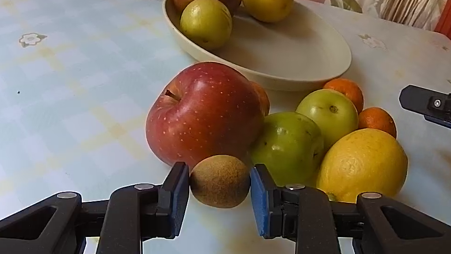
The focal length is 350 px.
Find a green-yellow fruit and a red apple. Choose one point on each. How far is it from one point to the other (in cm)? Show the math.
Green-yellow fruit: at (205, 20), depth ≈ 29.6 cm
Red apple: at (207, 112), depth ≈ 18.1 cm
Offset in the image plane ≈ 6.9 cm
Depth offset = 29.6 − 18.1 = 11.5 cm
Total distance = √(offset in the image plane² + depth offset²) = √(6.9² + 11.5²) = 13.4 cm
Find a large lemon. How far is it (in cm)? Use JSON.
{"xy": [366, 161], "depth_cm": 19.0}
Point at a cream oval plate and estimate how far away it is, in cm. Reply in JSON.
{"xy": [299, 52], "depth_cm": 36.0}
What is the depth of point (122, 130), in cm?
22.8
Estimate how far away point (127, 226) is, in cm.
7.9
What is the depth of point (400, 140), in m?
0.29
